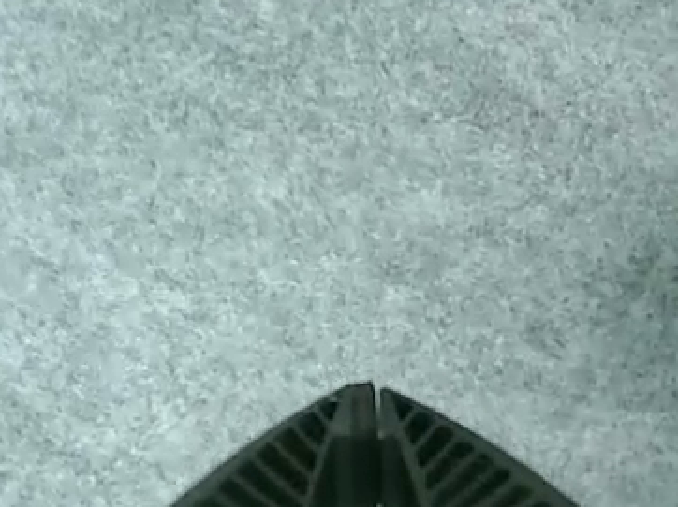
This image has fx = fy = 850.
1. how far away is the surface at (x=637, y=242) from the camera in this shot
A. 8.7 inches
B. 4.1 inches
A
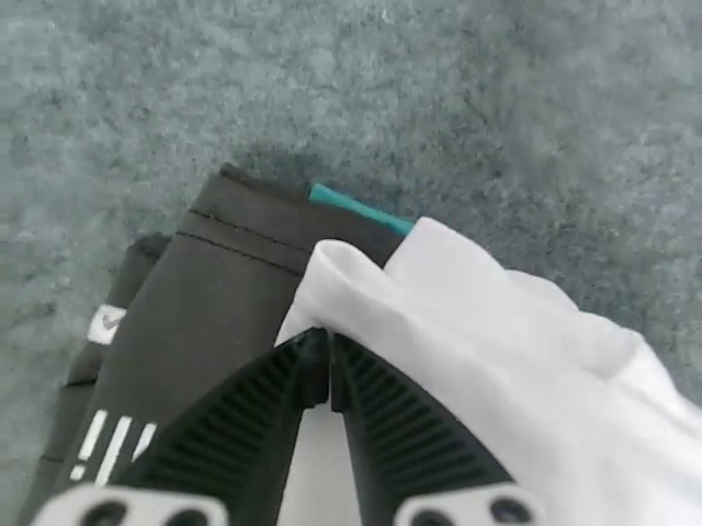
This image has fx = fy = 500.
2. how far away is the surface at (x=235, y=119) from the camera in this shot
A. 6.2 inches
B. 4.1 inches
A
